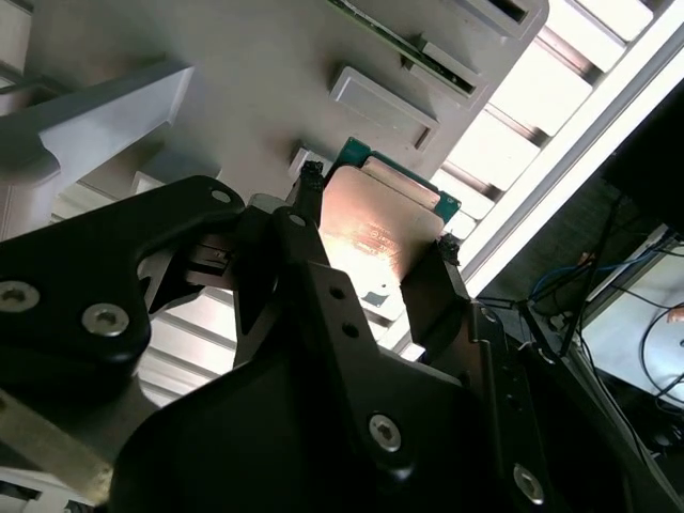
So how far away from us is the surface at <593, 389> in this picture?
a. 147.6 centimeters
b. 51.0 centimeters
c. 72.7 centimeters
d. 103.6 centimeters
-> d
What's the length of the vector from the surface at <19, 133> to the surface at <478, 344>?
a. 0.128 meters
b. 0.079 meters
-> a
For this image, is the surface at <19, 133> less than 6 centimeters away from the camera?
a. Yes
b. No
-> b
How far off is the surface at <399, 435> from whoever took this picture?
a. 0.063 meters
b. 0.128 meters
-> a
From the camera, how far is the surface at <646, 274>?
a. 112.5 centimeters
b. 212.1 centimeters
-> a
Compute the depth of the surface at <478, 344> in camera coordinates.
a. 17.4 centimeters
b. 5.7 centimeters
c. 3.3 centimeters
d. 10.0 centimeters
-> d
